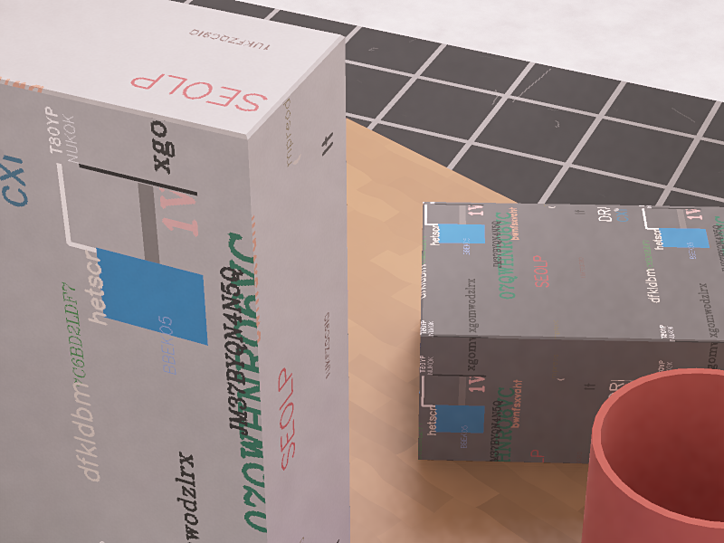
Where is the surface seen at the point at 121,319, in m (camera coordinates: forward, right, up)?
(0.442, -0.062, -0.012)

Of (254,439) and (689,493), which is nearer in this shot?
(254,439)

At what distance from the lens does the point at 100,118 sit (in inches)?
16.06

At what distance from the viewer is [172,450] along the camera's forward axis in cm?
46.2

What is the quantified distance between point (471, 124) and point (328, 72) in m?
0.54

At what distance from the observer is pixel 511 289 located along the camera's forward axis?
72.4 cm

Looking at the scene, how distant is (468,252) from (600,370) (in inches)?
3.20

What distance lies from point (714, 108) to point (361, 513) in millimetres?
388

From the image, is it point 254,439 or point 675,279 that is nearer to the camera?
point 254,439

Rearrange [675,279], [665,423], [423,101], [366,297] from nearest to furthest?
[665,423] < [675,279] < [366,297] < [423,101]

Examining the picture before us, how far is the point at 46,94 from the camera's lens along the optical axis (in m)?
0.41

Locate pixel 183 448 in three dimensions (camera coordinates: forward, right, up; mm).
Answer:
(460, -48, -47)

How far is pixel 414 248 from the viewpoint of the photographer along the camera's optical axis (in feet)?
2.85

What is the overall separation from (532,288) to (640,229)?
0.220ft

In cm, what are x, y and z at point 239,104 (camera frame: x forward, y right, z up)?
(40.5, -2.9, 3.9)

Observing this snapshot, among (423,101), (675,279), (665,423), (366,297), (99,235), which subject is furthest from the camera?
(423,101)

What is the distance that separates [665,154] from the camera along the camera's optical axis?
0.94 m

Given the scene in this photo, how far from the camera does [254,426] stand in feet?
1.46

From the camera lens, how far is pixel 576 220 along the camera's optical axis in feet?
2.51

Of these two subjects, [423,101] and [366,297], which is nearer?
[366,297]

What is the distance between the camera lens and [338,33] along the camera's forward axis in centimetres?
105.8
